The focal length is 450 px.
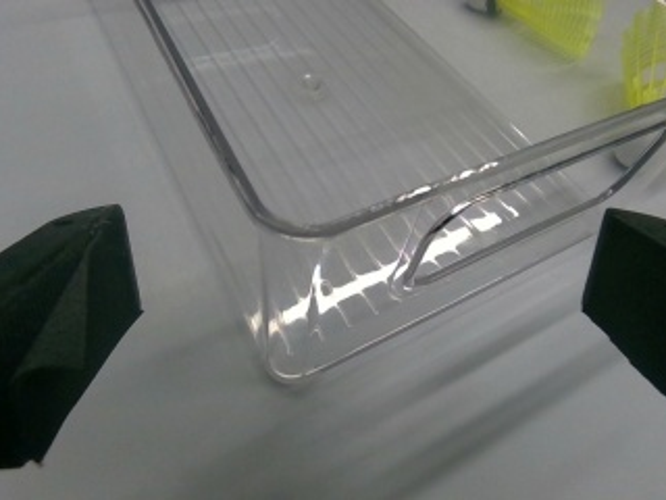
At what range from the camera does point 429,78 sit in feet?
0.768

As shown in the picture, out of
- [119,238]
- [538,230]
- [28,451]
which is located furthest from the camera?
[538,230]

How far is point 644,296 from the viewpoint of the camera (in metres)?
0.075

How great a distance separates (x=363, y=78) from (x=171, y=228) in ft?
0.412

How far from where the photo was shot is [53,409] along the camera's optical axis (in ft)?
0.212

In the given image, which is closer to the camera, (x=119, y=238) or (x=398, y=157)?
(x=119, y=238)

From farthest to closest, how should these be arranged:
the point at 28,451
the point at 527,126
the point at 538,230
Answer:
the point at 527,126 → the point at 538,230 → the point at 28,451

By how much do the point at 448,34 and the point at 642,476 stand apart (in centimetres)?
23.4

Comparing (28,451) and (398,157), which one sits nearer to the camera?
(28,451)

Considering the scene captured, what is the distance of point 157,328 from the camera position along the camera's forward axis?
0.461 feet

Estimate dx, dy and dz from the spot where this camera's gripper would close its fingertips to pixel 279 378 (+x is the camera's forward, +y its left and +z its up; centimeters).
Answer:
(2.5, 2.2, -4.2)

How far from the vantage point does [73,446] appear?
119 mm

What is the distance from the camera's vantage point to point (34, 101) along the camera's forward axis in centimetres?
19.3

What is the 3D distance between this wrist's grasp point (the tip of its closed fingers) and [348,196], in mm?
74

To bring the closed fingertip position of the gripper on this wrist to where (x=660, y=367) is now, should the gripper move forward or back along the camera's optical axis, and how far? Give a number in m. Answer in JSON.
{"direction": "back", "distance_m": 0.036}

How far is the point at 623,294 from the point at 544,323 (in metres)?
0.083

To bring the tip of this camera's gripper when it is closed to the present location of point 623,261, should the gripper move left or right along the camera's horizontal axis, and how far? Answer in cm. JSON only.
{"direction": "right", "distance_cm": 4.5}

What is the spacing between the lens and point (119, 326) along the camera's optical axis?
8.2cm

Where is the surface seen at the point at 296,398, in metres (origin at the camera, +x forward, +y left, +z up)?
(0.133, 0.011, -0.044)

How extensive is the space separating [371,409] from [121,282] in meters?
0.083

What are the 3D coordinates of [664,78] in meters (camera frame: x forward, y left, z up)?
(0.206, -0.155, 0.080)

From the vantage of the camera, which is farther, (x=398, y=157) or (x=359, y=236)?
(x=398, y=157)

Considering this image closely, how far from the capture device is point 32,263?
64mm

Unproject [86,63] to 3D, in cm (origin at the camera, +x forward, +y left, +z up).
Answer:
(21.0, 11.4, 8.6)

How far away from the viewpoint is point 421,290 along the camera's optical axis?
15.8 centimetres

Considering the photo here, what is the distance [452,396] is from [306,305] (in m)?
0.054

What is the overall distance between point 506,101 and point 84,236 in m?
0.216
